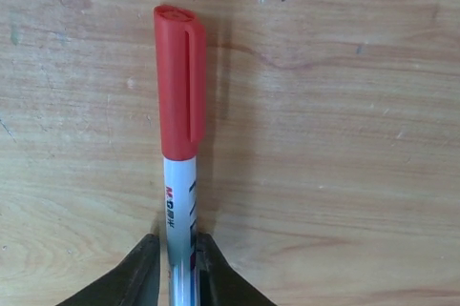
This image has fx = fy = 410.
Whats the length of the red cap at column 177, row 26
approx. 1.6 inches

